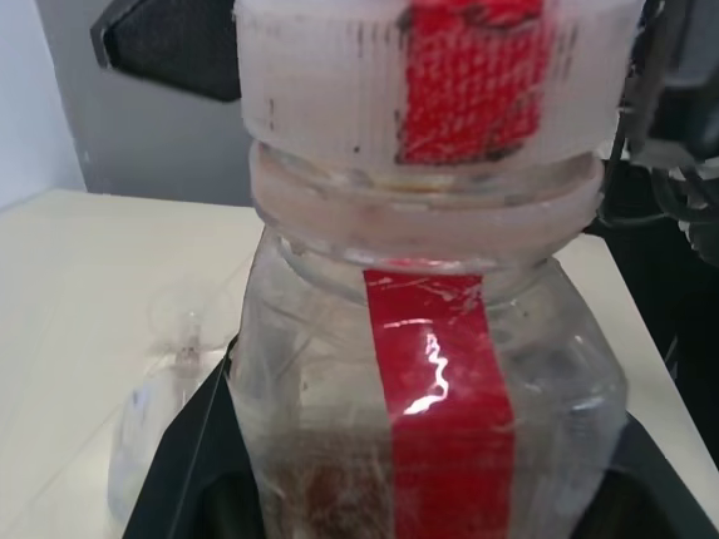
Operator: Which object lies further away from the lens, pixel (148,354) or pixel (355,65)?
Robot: pixel (148,354)
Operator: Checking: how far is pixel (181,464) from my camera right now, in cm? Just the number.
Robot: 6.0
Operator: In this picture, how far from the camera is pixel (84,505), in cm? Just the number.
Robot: 27.7
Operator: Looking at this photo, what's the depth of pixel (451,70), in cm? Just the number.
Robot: 6.5
